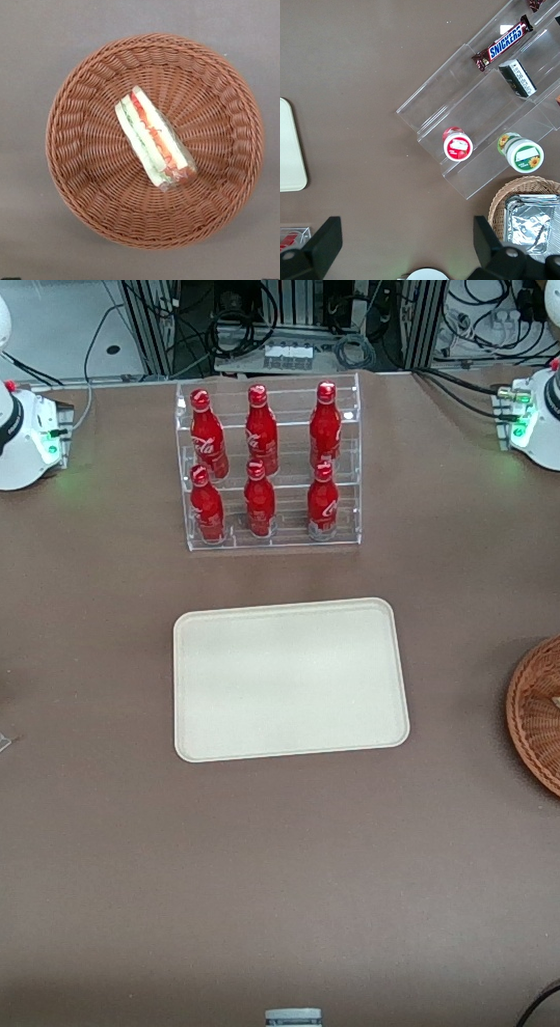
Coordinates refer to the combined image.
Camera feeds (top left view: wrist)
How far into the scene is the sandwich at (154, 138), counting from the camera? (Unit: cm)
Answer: 49 centimeters
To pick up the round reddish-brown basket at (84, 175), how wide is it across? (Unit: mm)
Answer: 290 millimeters
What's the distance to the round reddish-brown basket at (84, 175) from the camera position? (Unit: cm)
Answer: 58 centimeters
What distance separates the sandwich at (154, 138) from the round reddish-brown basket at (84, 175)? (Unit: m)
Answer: 0.15 meters
